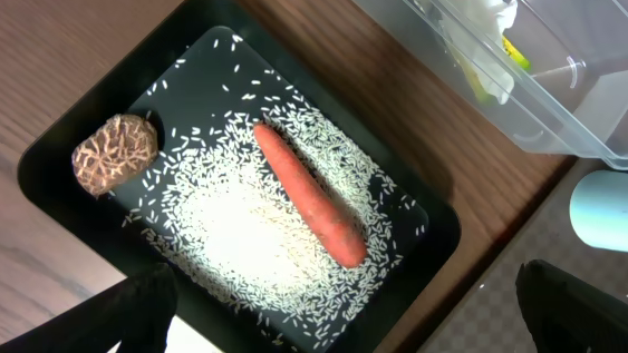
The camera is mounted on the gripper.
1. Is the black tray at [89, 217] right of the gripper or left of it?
Looks like left.
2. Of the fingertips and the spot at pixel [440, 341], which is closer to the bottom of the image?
The spot at pixel [440, 341] is closer to the bottom edge than the fingertips.
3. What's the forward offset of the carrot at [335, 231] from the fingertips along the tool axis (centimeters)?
15 cm forward.
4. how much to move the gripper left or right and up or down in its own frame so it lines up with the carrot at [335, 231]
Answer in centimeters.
Aligning the claw with the carrot at [335, 231] in the end effector's frame takes 1 cm left and 10 cm down.
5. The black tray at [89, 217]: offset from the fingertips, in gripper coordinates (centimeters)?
You'd move 19 cm left, 9 cm down and 15 cm forward.
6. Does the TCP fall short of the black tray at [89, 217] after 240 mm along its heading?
no
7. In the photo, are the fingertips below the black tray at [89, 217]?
Yes.
